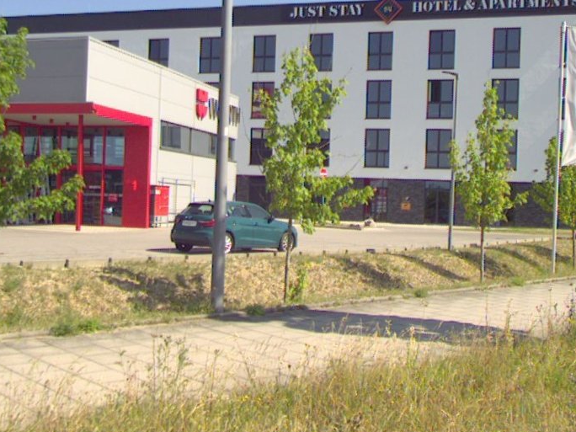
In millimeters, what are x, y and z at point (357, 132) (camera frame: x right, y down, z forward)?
(4650, -5420, 56783)

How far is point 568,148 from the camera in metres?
28.5

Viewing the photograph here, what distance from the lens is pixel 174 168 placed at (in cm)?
3714

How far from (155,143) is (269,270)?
15.9 meters

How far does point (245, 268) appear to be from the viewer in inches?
801

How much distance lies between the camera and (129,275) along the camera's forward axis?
17.7 m

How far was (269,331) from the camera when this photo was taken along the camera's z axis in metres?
8.43

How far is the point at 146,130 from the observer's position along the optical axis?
1300 inches

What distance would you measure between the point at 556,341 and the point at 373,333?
177 cm

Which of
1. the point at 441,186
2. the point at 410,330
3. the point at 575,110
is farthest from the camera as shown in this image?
the point at 441,186

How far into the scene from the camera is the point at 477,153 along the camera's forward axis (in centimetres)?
2245

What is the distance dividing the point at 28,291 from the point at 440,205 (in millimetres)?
42523

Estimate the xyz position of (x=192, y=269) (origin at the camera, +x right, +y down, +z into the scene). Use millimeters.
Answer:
(-2219, 1173, 19171)

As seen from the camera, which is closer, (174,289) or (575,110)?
(174,289)

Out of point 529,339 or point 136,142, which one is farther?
point 136,142

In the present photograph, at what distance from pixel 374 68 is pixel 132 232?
101 feet

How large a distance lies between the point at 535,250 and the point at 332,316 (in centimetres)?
2505

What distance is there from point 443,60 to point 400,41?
3.08 metres

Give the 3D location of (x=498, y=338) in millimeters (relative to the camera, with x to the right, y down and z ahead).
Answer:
(1974, 1106, 8022)

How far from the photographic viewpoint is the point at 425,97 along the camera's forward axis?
55573 millimetres

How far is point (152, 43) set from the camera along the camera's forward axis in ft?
201

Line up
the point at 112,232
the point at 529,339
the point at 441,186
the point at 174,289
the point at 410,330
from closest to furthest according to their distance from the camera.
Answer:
the point at 529,339, the point at 410,330, the point at 174,289, the point at 112,232, the point at 441,186

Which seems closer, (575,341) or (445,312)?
(575,341)
